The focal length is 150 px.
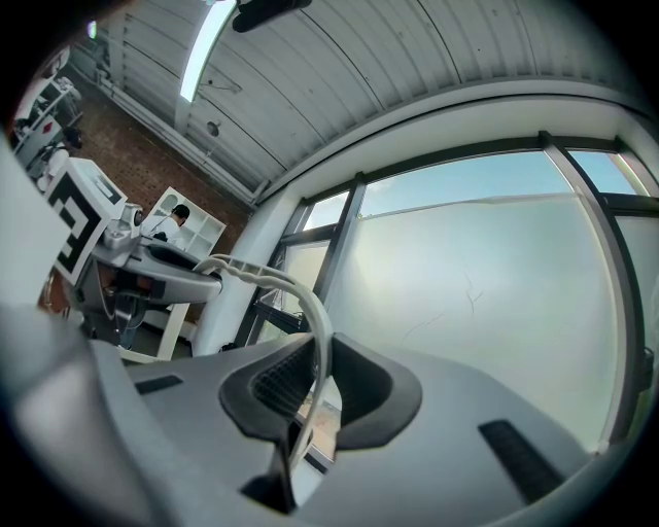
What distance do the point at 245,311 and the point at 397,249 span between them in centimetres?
154.1

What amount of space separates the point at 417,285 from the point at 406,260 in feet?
0.523

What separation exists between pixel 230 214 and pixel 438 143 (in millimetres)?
2875

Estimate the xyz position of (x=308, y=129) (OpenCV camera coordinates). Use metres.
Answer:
(-0.217, -1.416, 1.387)

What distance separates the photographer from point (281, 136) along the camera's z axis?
4.997 feet

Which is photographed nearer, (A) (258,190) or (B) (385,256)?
(B) (385,256)

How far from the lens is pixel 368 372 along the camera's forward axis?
6.6 cm

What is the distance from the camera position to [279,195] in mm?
1951

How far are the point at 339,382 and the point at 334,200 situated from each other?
179.3cm

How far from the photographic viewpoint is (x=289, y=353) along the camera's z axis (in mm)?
75

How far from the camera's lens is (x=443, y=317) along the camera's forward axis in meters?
0.562

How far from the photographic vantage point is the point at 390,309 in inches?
29.08

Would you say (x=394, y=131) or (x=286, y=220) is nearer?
(x=394, y=131)

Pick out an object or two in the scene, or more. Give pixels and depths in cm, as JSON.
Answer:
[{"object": "handle", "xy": [321, 335], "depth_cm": 9.6}]

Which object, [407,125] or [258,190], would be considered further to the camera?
[258,190]

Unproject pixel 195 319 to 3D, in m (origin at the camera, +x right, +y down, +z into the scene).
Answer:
(-2.018, 0.910, 1.842)

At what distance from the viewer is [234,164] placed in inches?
80.67

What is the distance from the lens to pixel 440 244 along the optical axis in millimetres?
717
